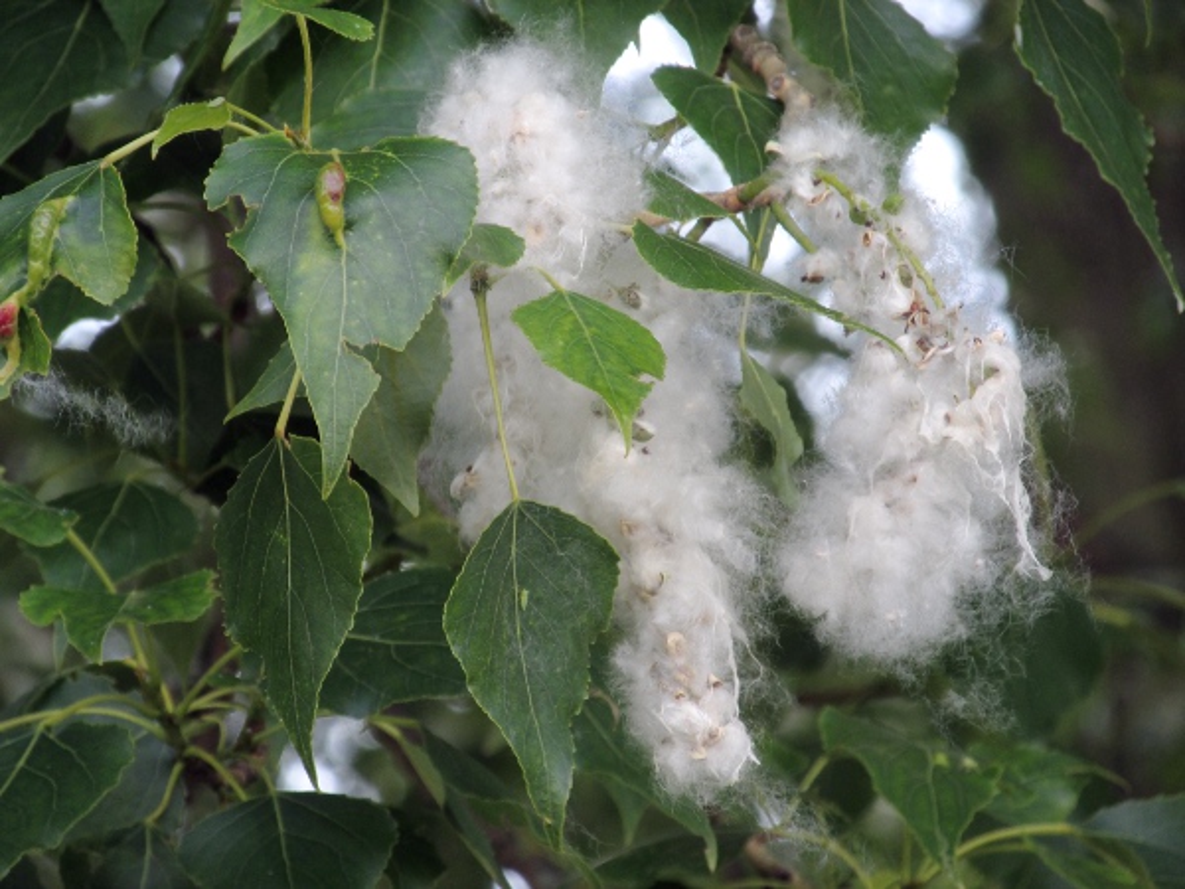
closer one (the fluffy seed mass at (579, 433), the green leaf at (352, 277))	The green leaf
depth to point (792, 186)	572 mm
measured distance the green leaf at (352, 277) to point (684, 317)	121 mm
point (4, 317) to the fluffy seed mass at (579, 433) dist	140 mm
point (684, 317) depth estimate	579 mm
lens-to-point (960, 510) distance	553 mm
